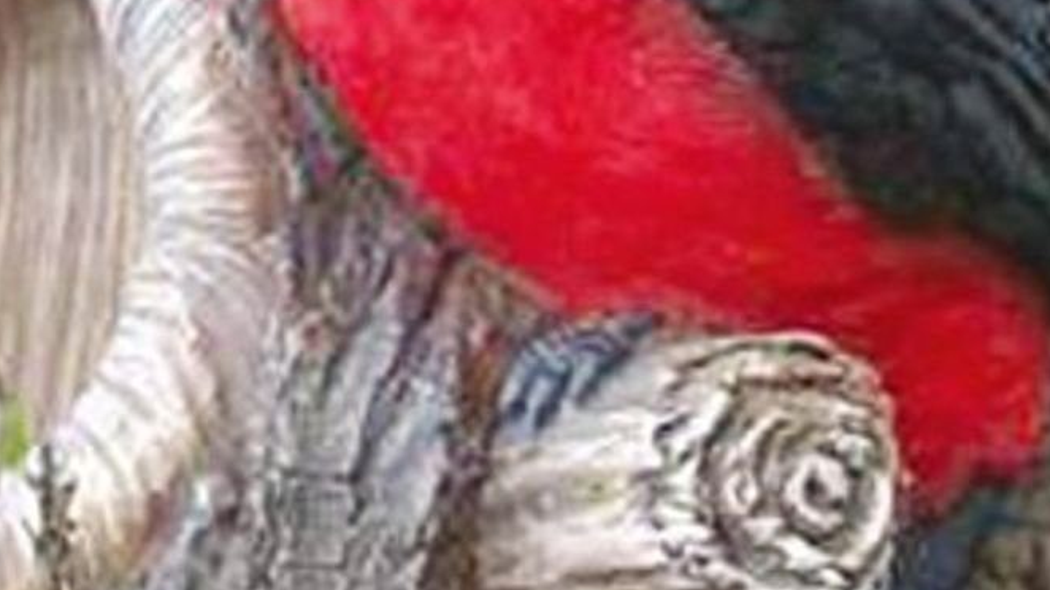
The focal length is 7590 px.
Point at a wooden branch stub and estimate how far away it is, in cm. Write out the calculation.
Pixel: (693, 500)
Endpoints: (479, 571), (889, 429)
Size in pixels = √((889 - 479)² + (571 - 429)²) = 434 px
Physical size ≈ 3.8 cm
Depth = focal length × physical size / size in pixels = 7590 × 3.8 / 434 = 66.5 cm
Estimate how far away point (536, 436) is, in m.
0.683
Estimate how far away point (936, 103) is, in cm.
67.6
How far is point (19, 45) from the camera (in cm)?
76.0
